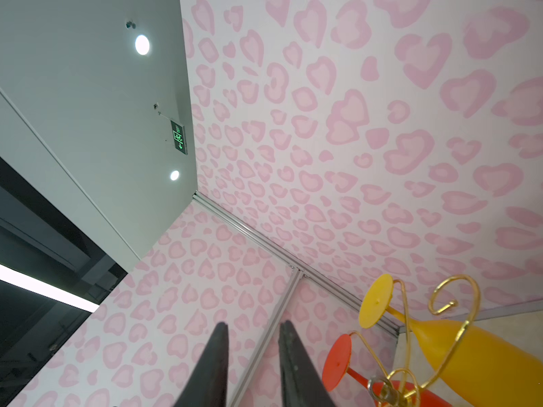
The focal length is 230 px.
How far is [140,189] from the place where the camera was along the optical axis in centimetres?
222.7

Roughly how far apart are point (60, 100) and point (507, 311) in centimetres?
210.0

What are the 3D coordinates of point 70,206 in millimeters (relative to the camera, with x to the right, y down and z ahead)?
(-1583, 25, 1655)

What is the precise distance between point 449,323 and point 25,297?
3.63 meters

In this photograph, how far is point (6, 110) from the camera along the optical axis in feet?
3.53

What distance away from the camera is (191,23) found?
52.0cm

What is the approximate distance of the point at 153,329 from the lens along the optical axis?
753 mm

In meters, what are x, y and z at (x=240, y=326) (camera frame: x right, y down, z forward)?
(-0.114, 0.416, 0.812)

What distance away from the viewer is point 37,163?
1.32 meters

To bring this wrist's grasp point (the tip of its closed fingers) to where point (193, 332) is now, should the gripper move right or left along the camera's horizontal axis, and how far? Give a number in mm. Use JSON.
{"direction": "left", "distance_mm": 265}

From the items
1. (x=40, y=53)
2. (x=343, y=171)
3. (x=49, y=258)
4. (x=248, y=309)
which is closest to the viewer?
(x=343, y=171)

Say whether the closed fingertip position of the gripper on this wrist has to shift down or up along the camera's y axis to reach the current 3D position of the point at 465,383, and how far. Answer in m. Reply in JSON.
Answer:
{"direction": "down", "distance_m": 0.138}

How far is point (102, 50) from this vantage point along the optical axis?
53.51 inches

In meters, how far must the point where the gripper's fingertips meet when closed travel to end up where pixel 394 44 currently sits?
0.44

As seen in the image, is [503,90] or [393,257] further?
[393,257]

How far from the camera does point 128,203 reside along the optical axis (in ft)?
7.14

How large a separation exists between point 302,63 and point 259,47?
102 millimetres

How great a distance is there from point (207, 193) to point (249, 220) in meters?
0.23

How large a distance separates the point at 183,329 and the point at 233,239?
0.36 m

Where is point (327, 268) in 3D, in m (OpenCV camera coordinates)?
(0.208, 0.230, 0.885)

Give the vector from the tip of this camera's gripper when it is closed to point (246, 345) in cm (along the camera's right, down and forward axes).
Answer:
(-8.1, 41.3, 69.2)

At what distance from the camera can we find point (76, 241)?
2.40 m

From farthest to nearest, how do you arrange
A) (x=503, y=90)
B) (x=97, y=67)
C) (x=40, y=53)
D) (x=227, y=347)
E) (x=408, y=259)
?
(x=97, y=67) > (x=40, y=53) > (x=408, y=259) > (x=503, y=90) > (x=227, y=347)

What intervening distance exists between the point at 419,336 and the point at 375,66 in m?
0.39

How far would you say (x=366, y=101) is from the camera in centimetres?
44.6

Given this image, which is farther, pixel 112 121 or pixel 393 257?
pixel 112 121

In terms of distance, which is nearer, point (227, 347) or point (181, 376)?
point (227, 347)
